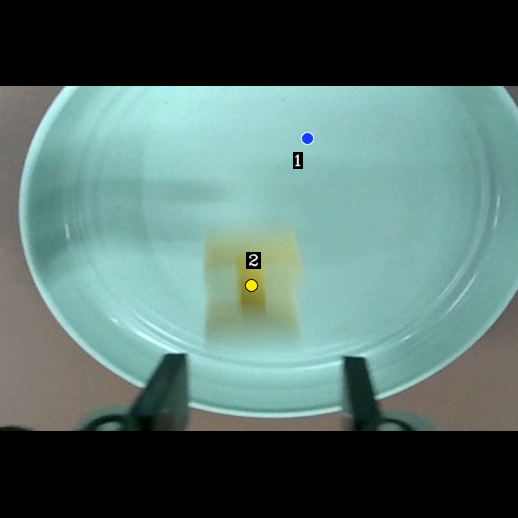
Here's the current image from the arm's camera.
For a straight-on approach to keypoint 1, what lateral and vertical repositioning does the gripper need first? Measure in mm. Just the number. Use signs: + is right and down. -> (+14, -82)
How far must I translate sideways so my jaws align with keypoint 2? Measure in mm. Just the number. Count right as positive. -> -11
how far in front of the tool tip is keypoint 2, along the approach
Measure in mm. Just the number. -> 81
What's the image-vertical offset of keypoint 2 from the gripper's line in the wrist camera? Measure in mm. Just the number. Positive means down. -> -16
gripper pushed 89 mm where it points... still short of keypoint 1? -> no
